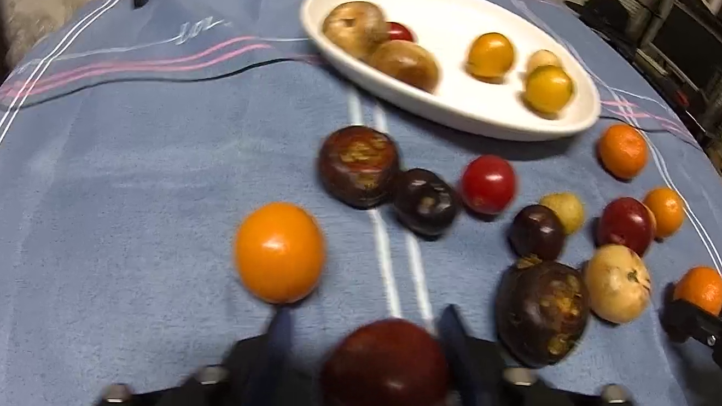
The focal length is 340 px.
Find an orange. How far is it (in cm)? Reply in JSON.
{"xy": [277, 244], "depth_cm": 11.0}
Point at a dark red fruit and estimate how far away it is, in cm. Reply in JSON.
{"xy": [386, 375], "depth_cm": 8.4}
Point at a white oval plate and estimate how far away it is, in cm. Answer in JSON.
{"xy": [444, 19], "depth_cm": 29.4}
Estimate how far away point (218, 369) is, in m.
0.07
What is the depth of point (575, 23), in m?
0.42
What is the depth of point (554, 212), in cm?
14.7
